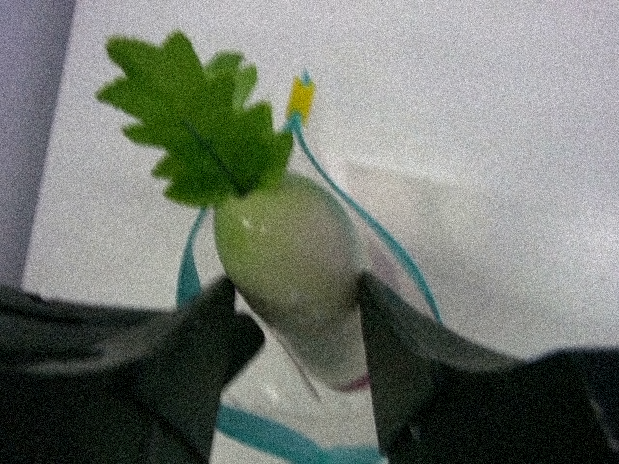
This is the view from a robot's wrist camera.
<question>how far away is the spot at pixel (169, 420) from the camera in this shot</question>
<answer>In camera coordinates, the spot at pixel (169, 420) has a depth of 8.1cm.</answer>
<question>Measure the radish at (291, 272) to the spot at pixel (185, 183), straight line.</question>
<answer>Measured in 3D, the distance from the radish at (291, 272) to the spot at pixel (185, 183) is 4.5cm.</answer>
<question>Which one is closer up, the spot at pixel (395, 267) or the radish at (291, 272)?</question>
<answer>Between the radish at (291, 272) and the spot at pixel (395, 267), the nearer to the camera turns out to be the radish at (291, 272).</answer>
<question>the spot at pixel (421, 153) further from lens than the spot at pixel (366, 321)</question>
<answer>yep</answer>
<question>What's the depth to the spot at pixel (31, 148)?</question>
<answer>The distance between the camera and the spot at pixel (31, 148) comes out to 54.4cm.</answer>
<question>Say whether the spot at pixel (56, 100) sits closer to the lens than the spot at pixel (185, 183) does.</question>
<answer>nope</answer>
